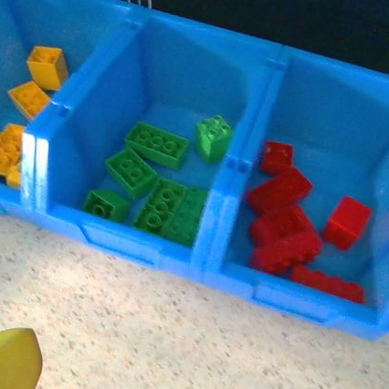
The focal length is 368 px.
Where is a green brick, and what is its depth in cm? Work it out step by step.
Pixel: (130, 170)
Opposite edges: (114, 155), (149, 191)
Size in pixels = √((149 - 114)² + (191 - 155)²) = 50 px
Physical size ≈ 5.4 cm
Distance = focal length · physical size / size in pixels = 368 · 5.4 / 50 = 39.7 cm
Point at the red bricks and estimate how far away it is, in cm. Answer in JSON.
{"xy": [289, 191], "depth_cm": 38.0}
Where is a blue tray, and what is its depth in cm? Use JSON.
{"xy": [317, 306], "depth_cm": 29.0}
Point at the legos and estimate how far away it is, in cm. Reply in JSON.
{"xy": [153, 175], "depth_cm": 37.4}
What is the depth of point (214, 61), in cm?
39.1
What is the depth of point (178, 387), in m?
0.296
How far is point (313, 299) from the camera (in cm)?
28.7
